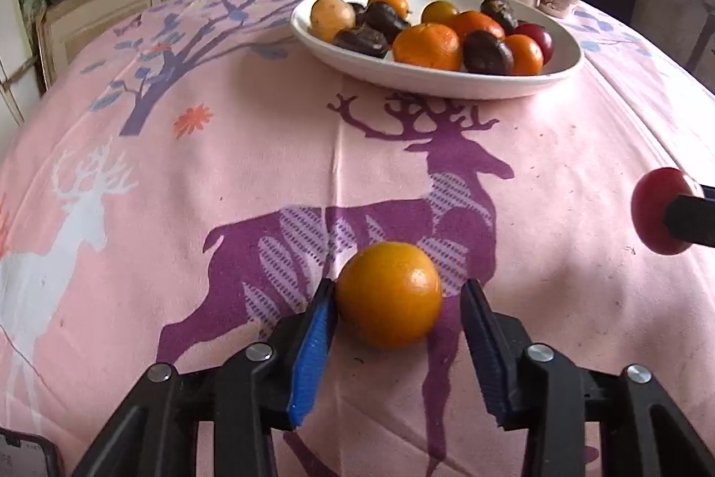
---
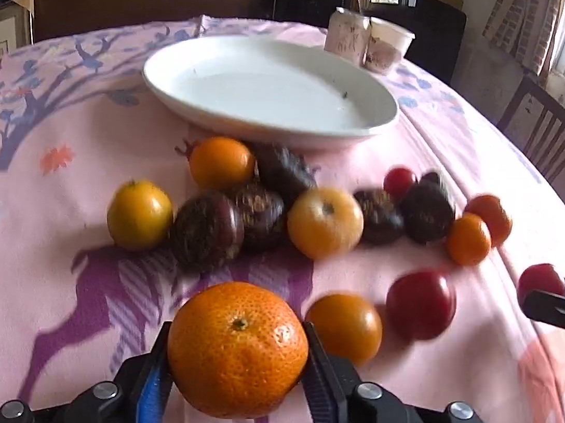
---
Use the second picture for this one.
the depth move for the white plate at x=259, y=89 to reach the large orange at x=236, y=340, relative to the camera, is closer
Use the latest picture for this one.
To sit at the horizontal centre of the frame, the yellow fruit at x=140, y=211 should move right.
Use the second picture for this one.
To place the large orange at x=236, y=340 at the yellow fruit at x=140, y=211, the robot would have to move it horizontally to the left in the image.
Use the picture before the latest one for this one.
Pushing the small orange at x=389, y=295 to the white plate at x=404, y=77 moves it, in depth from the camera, farther
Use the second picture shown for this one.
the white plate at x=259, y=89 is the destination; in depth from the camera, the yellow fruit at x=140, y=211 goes farther
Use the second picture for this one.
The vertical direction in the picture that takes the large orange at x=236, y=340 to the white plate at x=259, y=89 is up.
